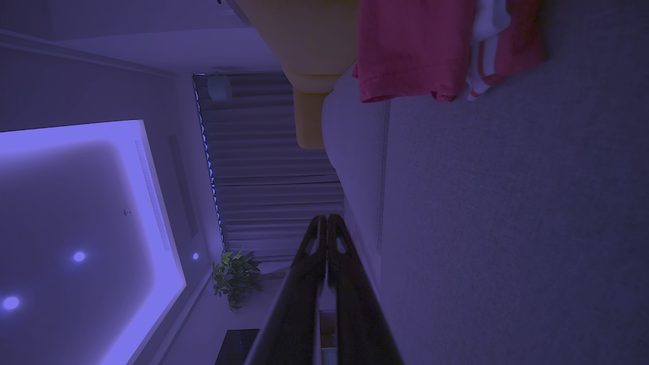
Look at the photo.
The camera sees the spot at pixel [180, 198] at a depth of 342 cm.
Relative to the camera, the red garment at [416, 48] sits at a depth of 18 cm.
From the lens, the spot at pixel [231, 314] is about 321 cm away.
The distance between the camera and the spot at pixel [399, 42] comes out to 18 cm.
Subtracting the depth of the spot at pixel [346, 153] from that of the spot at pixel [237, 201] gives 297 cm.
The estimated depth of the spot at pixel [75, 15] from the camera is 142 cm.
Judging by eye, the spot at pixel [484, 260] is 16 cm from the camera.
